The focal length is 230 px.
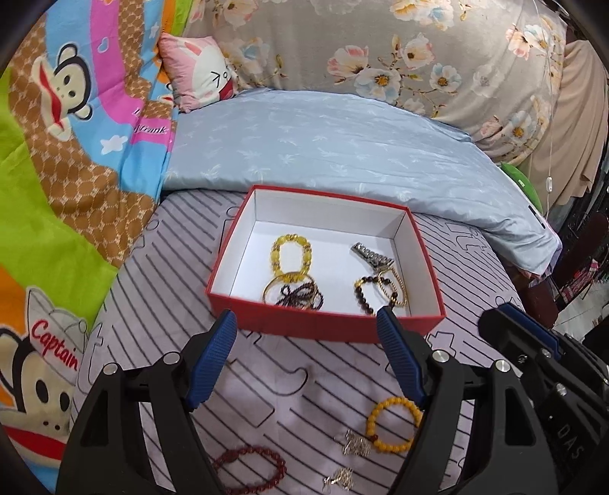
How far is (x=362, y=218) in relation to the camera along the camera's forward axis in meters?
0.338

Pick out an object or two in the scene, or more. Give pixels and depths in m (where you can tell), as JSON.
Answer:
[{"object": "red box", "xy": [324, 325], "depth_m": 0.205}, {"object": "monkey quilt", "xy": [57, 213]}]

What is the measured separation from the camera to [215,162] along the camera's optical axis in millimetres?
402

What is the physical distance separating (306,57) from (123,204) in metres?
0.946

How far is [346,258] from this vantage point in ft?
1.055

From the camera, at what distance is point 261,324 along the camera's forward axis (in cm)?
21.7

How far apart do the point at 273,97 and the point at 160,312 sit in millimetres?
898

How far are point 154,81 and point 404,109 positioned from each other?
3.577 ft

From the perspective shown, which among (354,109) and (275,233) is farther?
(354,109)

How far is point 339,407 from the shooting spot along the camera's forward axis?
185 millimetres

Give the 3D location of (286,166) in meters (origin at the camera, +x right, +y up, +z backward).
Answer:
(-0.033, 0.150, -0.416)

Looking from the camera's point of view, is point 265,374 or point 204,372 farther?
point 265,374

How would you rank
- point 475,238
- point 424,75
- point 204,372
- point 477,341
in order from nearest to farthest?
point 204,372 < point 477,341 < point 475,238 < point 424,75

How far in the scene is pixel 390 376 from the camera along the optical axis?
0.210m

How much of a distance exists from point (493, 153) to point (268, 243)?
129.5 centimetres

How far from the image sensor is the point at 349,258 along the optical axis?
32.1 centimetres

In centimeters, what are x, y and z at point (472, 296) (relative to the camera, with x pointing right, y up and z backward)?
(25.9, -7.6, -28.9)

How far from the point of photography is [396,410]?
184mm
